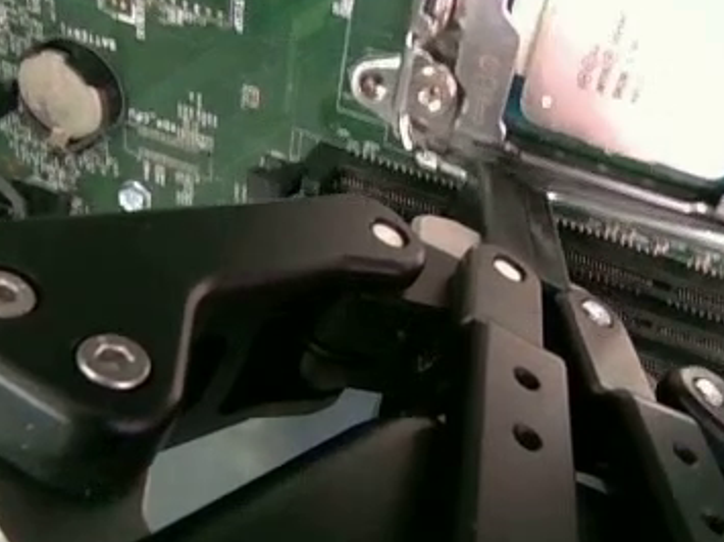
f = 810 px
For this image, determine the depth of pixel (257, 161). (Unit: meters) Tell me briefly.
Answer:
0.178 m, roughly.
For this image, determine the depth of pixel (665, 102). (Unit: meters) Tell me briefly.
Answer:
0.130 m, roughly.
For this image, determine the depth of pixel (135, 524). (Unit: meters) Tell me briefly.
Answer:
0.074 m, roughly.
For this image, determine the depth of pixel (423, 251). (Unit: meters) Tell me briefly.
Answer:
0.119 m, roughly.
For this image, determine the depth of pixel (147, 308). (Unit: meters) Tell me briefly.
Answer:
0.084 m, roughly.
